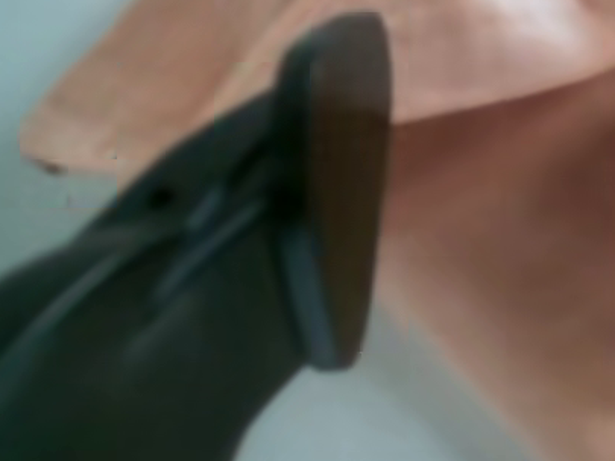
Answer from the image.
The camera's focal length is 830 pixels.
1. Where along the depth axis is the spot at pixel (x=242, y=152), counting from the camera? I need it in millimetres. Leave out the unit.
94
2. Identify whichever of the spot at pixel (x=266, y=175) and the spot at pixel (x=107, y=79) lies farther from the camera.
spot at pixel (x=107, y=79)
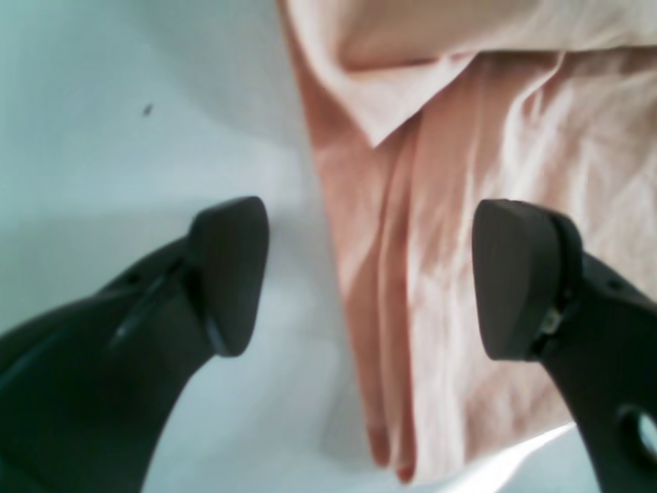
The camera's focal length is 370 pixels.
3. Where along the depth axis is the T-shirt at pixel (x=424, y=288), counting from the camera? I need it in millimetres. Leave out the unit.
113
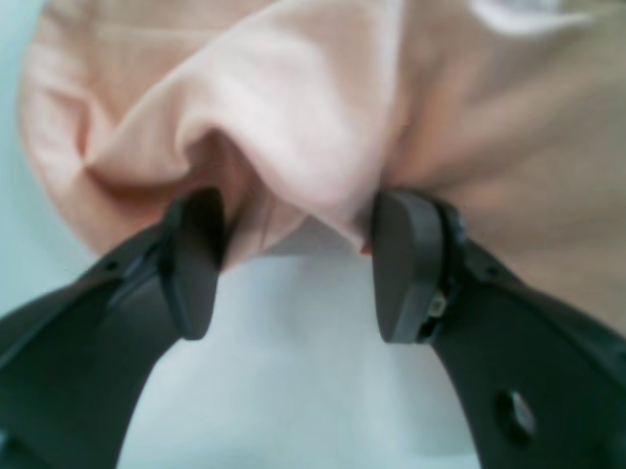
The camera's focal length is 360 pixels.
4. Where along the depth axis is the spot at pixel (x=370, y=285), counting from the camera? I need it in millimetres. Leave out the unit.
122
